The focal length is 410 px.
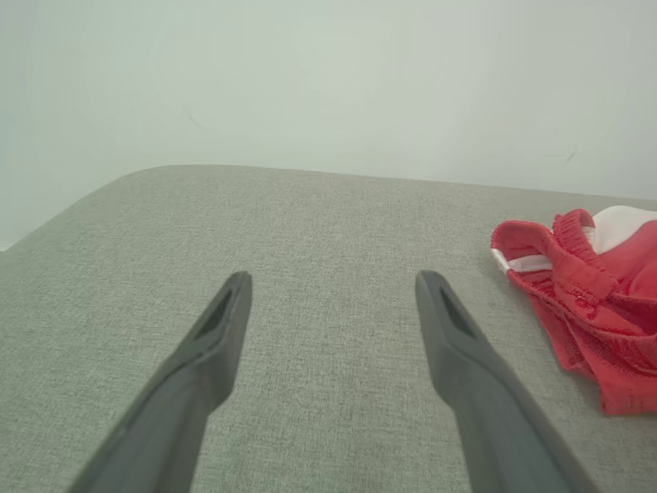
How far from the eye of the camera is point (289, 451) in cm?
18.6

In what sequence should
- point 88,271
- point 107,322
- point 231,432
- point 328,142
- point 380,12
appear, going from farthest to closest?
point 328,142
point 380,12
point 88,271
point 107,322
point 231,432

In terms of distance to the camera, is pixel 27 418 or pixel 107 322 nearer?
pixel 27 418

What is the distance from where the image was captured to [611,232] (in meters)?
0.279

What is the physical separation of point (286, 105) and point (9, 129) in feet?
1.624

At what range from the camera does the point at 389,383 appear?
21.6 cm

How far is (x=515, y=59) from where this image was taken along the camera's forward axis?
0.553 m

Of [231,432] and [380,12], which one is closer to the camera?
[231,432]

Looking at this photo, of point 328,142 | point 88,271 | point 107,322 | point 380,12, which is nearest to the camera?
point 107,322

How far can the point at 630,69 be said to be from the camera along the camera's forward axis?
0.539m

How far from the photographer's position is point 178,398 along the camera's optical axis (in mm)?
70

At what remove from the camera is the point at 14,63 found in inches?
25.16

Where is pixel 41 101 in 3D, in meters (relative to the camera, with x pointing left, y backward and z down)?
(0.473, -0.663, -0.239)

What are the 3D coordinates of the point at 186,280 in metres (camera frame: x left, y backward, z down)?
(0.102, -0.288, 0.025)

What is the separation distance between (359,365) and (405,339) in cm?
3.5

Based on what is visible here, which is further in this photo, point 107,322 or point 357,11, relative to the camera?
point 357,11

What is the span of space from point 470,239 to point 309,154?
37.3 cm

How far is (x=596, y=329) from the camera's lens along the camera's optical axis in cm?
20.8

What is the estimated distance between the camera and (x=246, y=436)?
192 millimetres

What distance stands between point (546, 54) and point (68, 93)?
719 millimetres

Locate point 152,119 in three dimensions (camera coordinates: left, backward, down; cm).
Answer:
(28.2, -65.3, -20.3)

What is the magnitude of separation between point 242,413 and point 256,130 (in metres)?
0.520

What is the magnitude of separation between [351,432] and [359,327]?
6.9 centimetres
